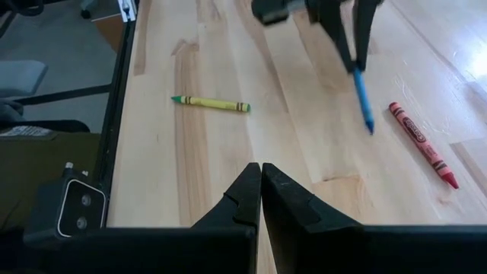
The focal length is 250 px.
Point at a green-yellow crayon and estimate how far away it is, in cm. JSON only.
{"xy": [240, 106], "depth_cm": 26.4}
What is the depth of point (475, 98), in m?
0.25
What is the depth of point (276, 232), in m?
0.08
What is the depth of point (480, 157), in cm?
21.4
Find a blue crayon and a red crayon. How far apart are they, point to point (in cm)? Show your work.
Blue crayon: pixel (366, 107), depth: about 24.8 cm
Red crayon: pixel (423, 144), depth: about 22.1 cm
Difference across the image: about 5.3 cm
Depth difference = 24.8 - 22.1 = 2.7 cm
Total distance = sqrt(difference across the image^2 + depth difference^2) = sqrt(5.3^2 + 2.7^2) = 5.9 cm
